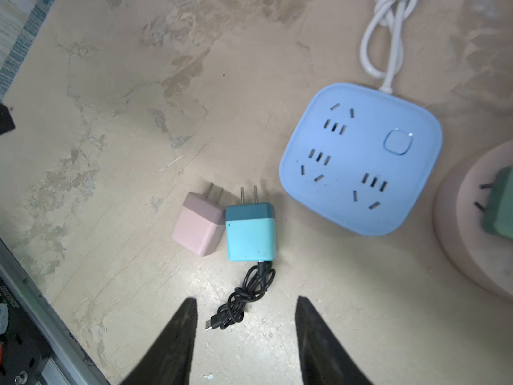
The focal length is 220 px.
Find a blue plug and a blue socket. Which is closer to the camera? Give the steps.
Blue plug: at (250, 233), depth ≈ 18.1 cm
Blue socket: at (361, 159), depth ≈ 16.0 cm
Depths: 16.0 < 18.1
Answer: blue socket
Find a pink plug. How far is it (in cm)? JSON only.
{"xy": [199, 223], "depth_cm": 19.6}
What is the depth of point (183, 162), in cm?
24.2
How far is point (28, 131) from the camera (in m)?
0.334
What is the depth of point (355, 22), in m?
0.207
